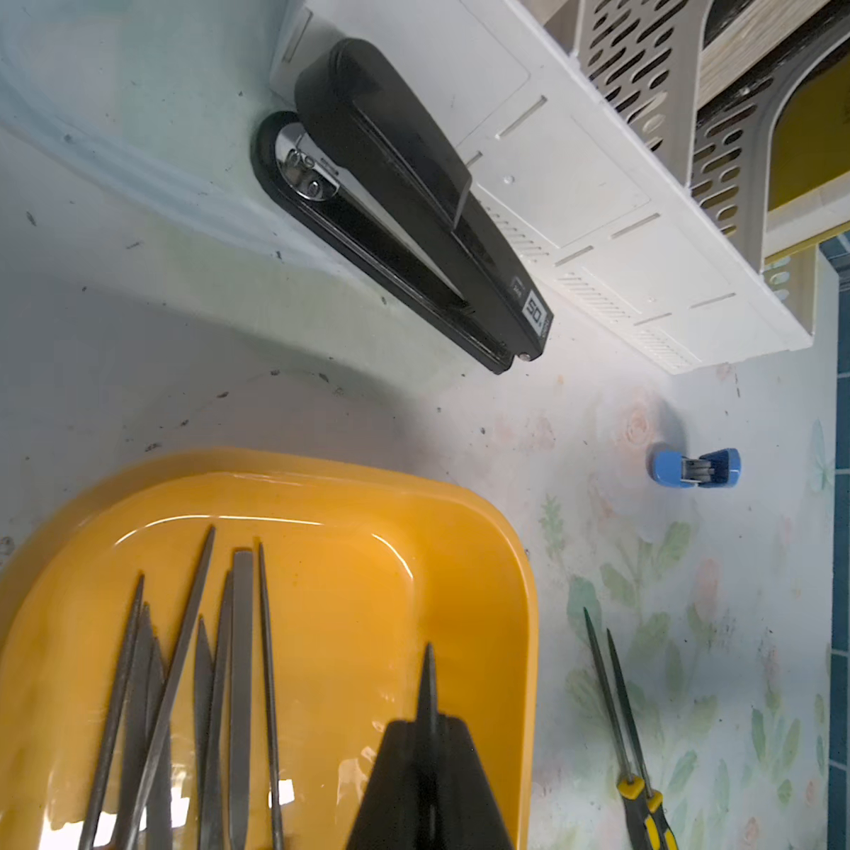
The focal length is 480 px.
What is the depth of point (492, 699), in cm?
19.7
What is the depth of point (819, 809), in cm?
54.8
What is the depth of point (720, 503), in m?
0.42
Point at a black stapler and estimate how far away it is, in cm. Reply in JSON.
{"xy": [375, 139], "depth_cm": 15.9}
